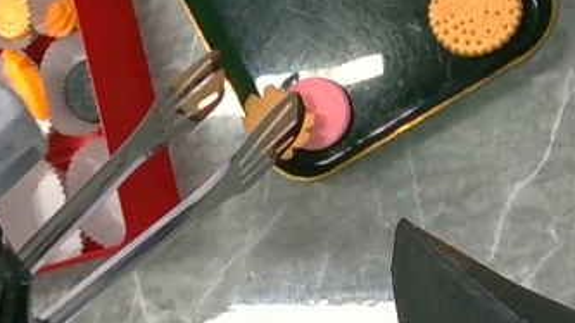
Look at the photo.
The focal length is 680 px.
### If the round orange cookie at (477,0) were stacked directly on top of the pink cookie at (325,99), which way would the round orange cookie at (477,0) have to shift sideways in the image: left or right?
left

### Dragging the round orange cookie at (477,0) to the right in the image: away from the centre or toward the centre?
away from the centre

